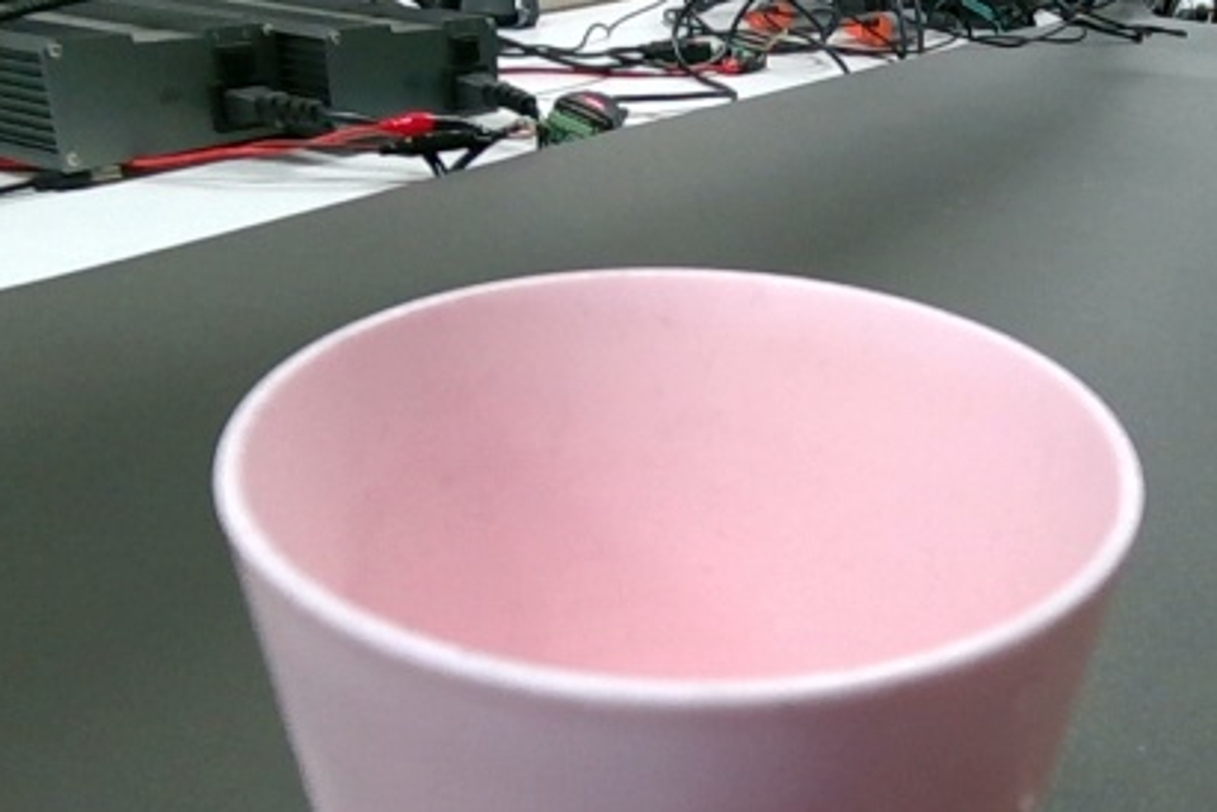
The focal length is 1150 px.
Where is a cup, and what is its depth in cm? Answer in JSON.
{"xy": [676, 591], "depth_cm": 13.4}
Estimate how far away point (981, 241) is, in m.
0.466
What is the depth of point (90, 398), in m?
0.286
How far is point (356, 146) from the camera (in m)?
0.546
